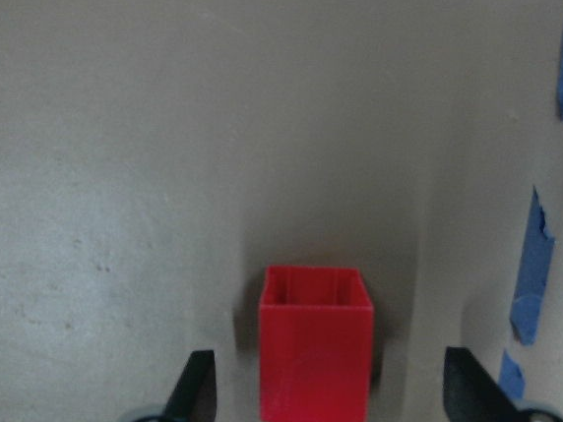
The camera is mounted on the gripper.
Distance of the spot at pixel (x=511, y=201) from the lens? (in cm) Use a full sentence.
The spot at pixel (x=511, y=201) is at a depth of 14.7 cm.
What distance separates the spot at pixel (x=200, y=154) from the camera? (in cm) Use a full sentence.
Looking through the camera, the spot at pixel (x=200, y=154) is about 14.7 cm away.
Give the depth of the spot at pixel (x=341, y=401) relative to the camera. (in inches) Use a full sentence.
The z-distance from the camera to the spot at pixel (x=341, y=401) is 5.1 in.
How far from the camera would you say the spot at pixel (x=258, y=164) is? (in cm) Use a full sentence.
Seen from the camera, the spot at pixel (x=258, y=164) lies at a depth of 14.7 cm.
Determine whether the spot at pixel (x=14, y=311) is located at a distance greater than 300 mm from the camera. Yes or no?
no
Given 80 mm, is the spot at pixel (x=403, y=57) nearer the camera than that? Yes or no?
no
